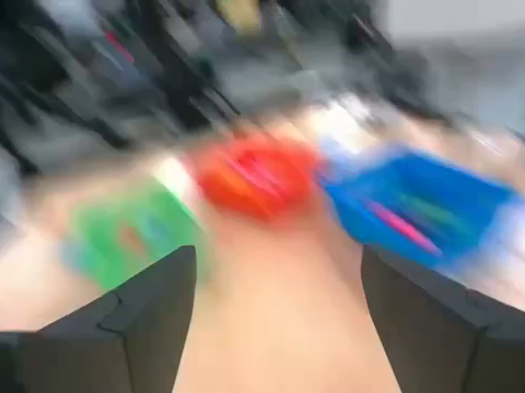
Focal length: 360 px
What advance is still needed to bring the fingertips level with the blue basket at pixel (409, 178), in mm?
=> The approach-axis offset between the TCP and the blue basket at pixel (409, 178) is 285 millimeters.
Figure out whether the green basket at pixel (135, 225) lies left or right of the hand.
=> In the photo, the green basket at pixel (135, 225) is found to the left of the gripper.
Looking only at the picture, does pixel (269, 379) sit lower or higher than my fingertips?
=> Pixel (269, 379) is lower in the picture.
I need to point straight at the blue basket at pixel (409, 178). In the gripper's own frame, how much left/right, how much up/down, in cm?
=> In gripper coordinates, pointing the fingers straight at the blue basket at pixel (409, 178) calls for a shift of 17.2 centimeters to the right and 6.2 centimeters down.
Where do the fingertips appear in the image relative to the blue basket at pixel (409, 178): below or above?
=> In the image, the fingertips are below the blue basket at pixel (409, 178).
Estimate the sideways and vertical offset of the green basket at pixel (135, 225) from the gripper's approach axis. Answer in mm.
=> The sideways and vertical offset from the gripper's axis to the green basket at pixel (135, 225) is 156 millimeters to the left and 138 millimeters down.
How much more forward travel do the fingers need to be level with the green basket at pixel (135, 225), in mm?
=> In the gripper's forward direction, the gap from the tips to the green basket at pixel (135, 225) measures 322 millimeters.
